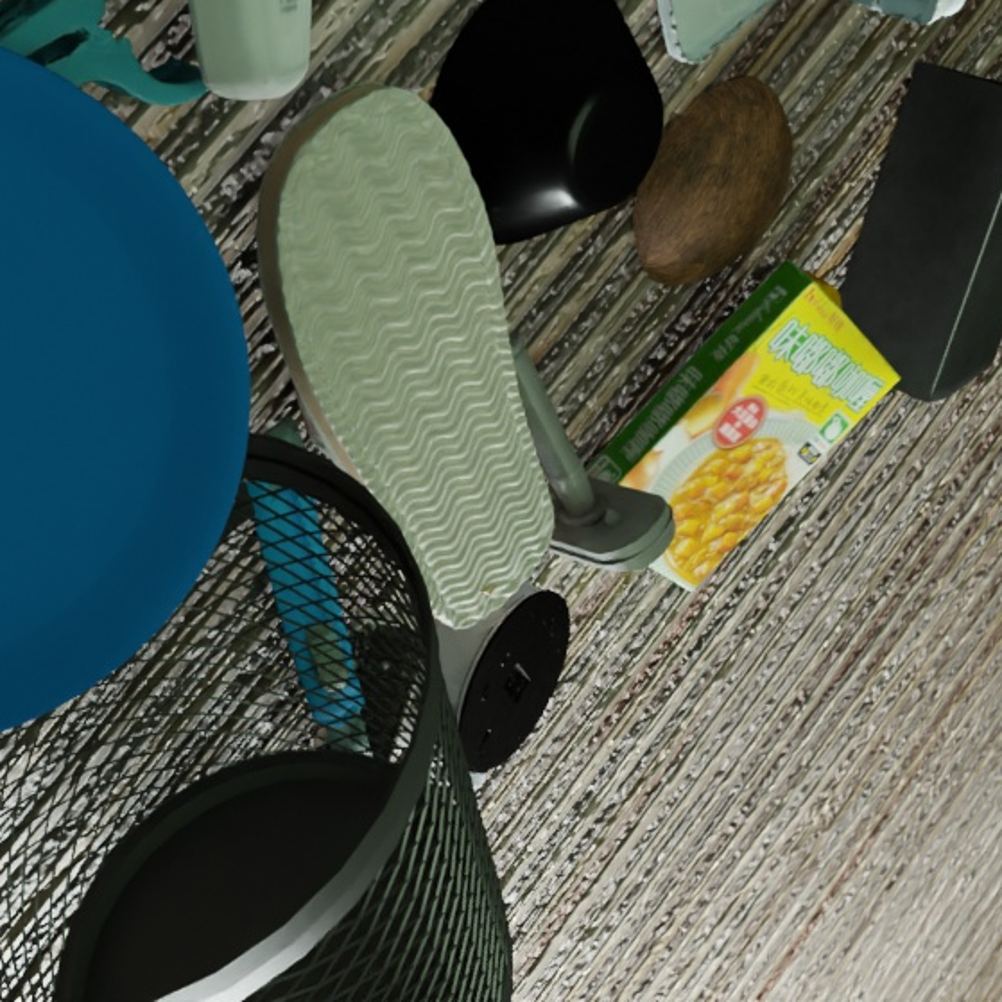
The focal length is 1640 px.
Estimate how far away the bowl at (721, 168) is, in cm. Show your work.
Opposite edges: (760, 80), (670, 286)
Real size parallel to the image plane ≈ 11.1 cm
Size in the image = sqrt((760 - 670)^2 + (286 - 80)^2) = 225 px
Distance from the camera = focal length * real size / size in the image = 1640 * 11.1 / 225 = 80.9 cm
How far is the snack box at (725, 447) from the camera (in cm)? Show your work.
Opposite edges: (871, 342), (652, 566)
Real size parallel to the image plane ≈ 16.5 cm
Size in the image = sqrt((871 - 652)^2 + (566 - 342)^2) = 313 px
Distance from the camera = focal length * real size / size in the image = 1640 * 16.5 / 313 = 86.5 cm
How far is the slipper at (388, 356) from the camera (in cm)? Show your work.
Opposite edges: (340, 95), (461, 628)
Real size parallel to the image plane ≈ 22.9 cm
Size in the image = sqrt((461 - 340)^2 + (628 - 95)^2) = 547 px
Distance from the camera = focal length * real size / size in the image = 1640 * 22.9 / 547 = 68.7 cm
